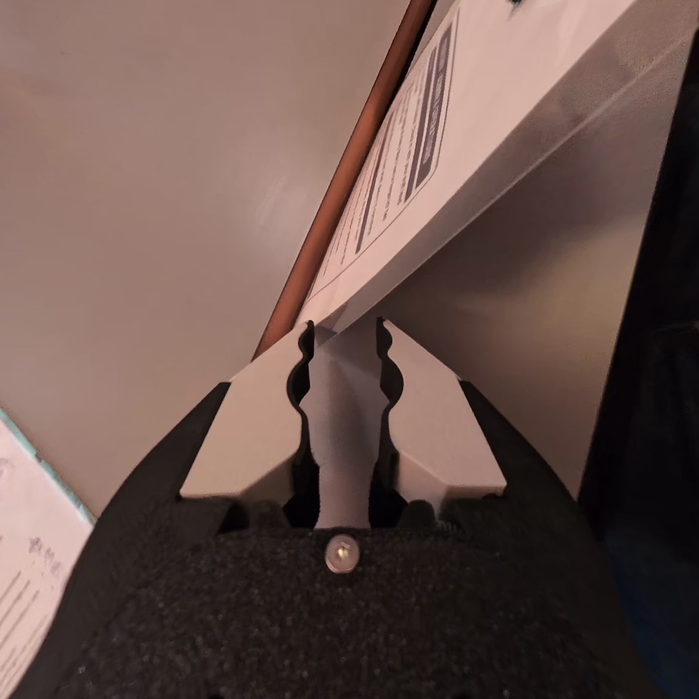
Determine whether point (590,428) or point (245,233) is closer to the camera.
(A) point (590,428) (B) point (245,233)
A
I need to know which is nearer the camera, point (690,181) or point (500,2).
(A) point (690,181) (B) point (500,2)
B
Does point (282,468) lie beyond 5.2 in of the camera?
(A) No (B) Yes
A
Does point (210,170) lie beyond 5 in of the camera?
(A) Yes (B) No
A
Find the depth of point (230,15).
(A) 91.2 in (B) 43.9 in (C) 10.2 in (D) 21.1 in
C
